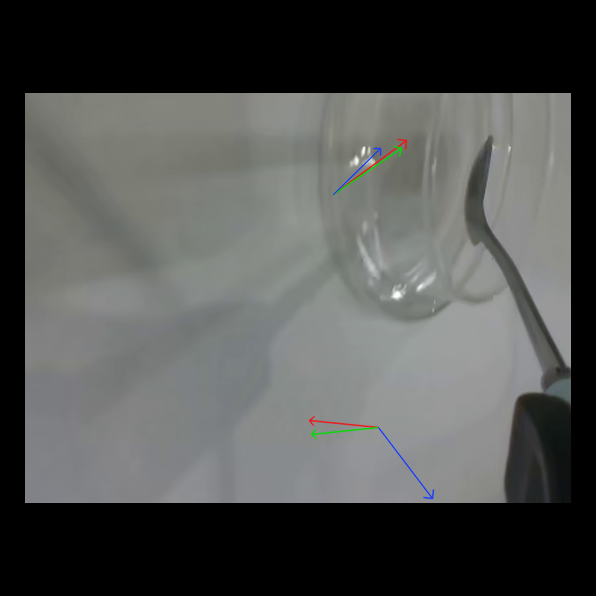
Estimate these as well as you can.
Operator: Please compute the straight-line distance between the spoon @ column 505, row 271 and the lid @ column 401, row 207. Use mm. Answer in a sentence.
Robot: In the real scene, the spoon @ column 505, row 271 and the lid @ column 401, row 207 are separated by 88 mm, point to point.
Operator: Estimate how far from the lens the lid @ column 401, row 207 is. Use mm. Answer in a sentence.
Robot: The camera is separated from the lid @ column 401, row 207 by 212 mm.
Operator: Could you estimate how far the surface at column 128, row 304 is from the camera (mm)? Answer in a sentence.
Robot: From where the picture was taken, the surface at column 128, row 304 is about 140 mm away.
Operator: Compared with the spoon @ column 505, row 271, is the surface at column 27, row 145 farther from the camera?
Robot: no
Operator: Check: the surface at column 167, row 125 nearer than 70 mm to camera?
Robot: no
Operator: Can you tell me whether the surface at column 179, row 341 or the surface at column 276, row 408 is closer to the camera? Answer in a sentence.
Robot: Of the surface at column 276, row 408 and the surface at column 179, row 341, the one nearer the lens is the surface at column 179, row 341.
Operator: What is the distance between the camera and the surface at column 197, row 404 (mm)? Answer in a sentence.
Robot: By my estimate, the surface at column 197, row 404 is 161 mm from the camera.
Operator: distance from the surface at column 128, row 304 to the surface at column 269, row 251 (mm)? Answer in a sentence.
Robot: Measured point to point, the surface at column 128, row 304 and the surface at column 269, row 251 are 41 mm apart.
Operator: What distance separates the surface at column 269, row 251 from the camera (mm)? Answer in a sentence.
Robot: The surface at column 269, row 251 lies at roughly 170 mm from the camera.
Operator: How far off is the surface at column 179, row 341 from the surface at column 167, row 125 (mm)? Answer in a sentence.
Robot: The segment joining the surface at column 167, row 125 and the surface at column 179, row 341 has a length of 45 mm.
